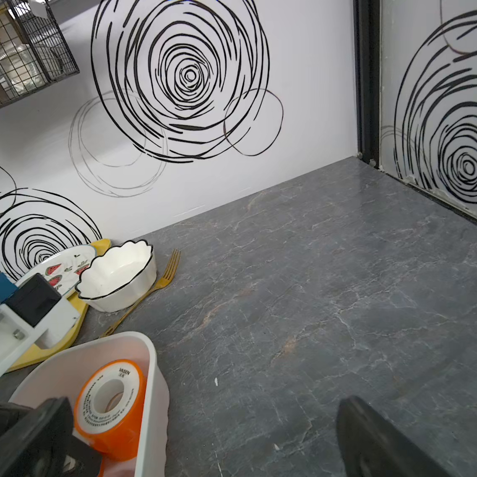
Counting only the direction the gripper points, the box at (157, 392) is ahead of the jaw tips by 10.8 cm.
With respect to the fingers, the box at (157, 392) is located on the left.
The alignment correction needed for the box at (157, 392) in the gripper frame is 4.2 cm left and 12.8 cm down.
